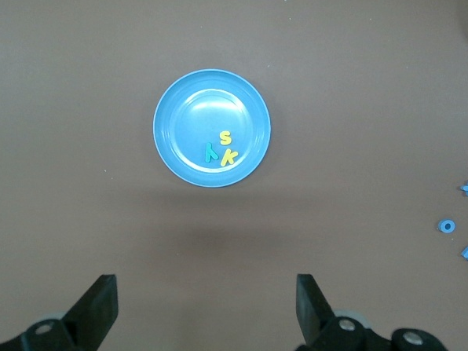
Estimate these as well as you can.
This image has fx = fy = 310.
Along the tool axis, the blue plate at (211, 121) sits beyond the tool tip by 0.374 m.
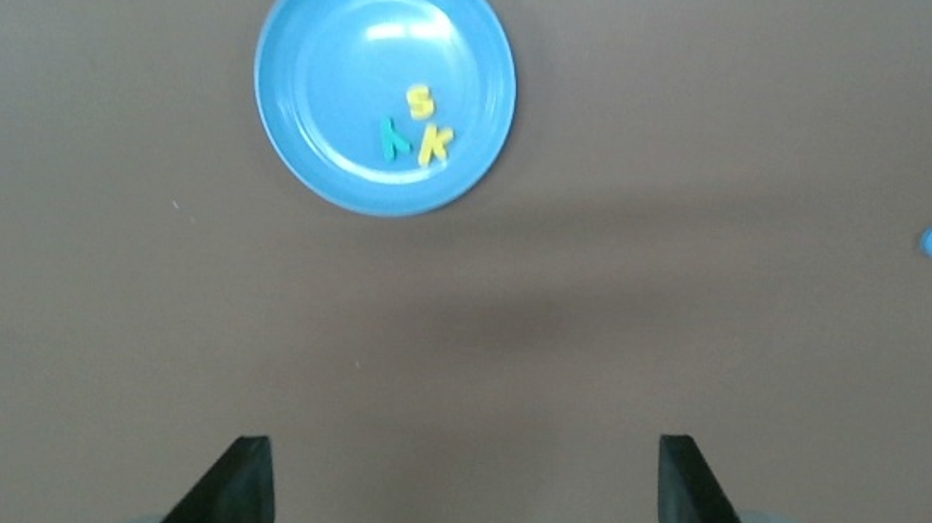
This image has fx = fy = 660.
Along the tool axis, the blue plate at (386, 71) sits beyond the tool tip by 0.357 m.
